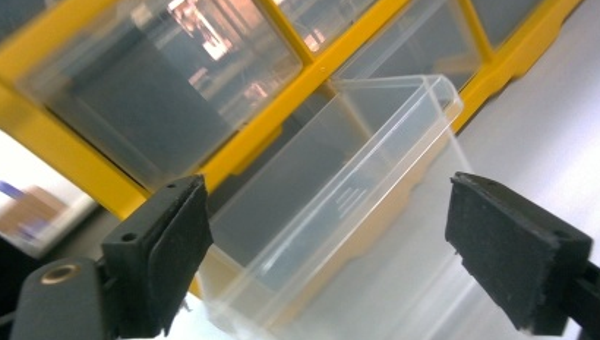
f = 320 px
> Of the two, the spot at pixel (106,329) and the drawer at (338,208), which is closest to the camera?
the spot at pixel (106,329)
> What is the distance between the camera and the spot at pixel (114,137)?
roughly 16.0 cm
> How far is the spot at pixel (53,156) to the drawer at (338,208)?
roughly 13.1 cm
> Compare the depth of the spot at pixel (324,227) and the spot at pixel (417,267); which is closer to the camera?
the spot at pixel (324,227)
> how far is the spot at pixel (324,227) from the spot at pixel (417,267) in real life
roughly 10.6 cm
> Would you say the spot at pixel (170,163) lies more than 9.3 cm from where the camera is? Return a boolean.
true
